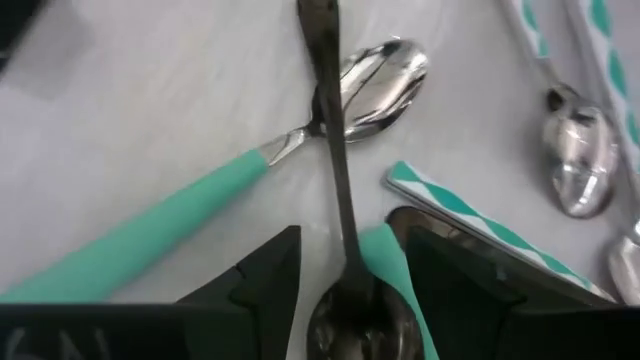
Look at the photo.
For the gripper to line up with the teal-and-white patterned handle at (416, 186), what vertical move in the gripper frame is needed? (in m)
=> Up: 0.005 m
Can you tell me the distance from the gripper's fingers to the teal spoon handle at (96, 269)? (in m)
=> 0.091 m
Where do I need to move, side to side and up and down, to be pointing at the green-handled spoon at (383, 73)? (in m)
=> Right: 0.016 m / up: 0.051 m
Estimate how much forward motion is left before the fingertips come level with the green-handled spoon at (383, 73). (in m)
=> 0.049 m
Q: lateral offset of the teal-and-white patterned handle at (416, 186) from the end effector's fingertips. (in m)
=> Right: 0.030 m
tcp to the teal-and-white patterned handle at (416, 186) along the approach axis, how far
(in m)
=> 0.033 m
